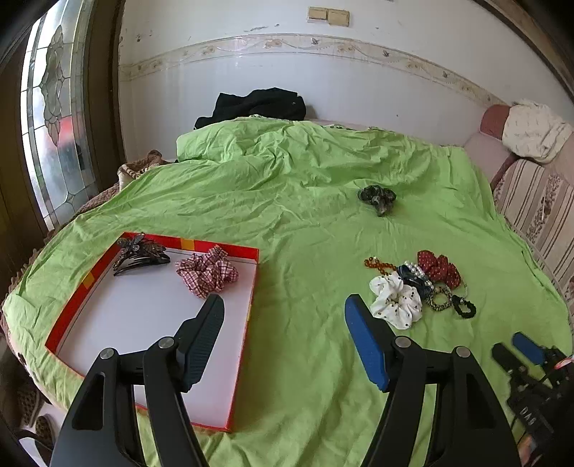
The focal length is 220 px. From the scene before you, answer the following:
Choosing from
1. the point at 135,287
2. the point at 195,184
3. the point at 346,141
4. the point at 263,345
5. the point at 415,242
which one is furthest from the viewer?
the point at 346,141

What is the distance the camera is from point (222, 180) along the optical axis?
556 millimetres

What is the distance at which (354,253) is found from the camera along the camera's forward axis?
0.397 m

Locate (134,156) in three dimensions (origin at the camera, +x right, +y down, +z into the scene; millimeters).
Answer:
(-860, -479, 975)

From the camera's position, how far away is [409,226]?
19.10 inches

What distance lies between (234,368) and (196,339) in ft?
0.555

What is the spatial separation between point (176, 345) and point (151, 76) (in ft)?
4.180

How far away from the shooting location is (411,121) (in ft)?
2.491

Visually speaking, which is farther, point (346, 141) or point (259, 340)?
point (346, 141)

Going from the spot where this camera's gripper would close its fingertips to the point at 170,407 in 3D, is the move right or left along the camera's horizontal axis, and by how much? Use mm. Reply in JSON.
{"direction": "left", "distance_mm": 32}

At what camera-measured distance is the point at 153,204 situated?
489mm

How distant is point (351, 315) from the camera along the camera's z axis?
0.102 metres

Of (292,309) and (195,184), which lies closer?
(292,309)

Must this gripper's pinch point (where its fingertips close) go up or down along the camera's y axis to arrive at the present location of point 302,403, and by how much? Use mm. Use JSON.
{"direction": "down", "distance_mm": 126}

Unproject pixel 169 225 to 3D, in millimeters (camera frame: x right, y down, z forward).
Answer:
(-242, -31, 413)

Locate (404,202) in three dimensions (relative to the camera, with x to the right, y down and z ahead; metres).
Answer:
(0.346, -0.109, 0.572)

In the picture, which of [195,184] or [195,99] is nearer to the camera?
[195,184]

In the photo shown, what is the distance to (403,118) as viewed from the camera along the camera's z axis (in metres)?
0.759

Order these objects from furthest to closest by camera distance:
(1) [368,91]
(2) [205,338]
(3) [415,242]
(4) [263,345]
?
1. (1) [368,91]
2. (3) [415,242]
3. (4) [263,345]
4. (2) [205,338]

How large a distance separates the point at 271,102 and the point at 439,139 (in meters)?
0.781

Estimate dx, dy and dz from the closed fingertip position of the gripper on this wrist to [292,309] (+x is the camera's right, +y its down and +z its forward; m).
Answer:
(0.010, 0.058, 0.156)

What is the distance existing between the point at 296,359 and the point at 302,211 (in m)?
0.341

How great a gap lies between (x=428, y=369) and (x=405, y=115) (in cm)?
102.6

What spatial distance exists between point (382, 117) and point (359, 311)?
0.964 metres

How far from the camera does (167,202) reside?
497 millimetres

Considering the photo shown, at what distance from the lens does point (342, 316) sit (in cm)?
28.2

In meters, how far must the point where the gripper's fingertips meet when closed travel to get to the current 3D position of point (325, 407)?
0.138
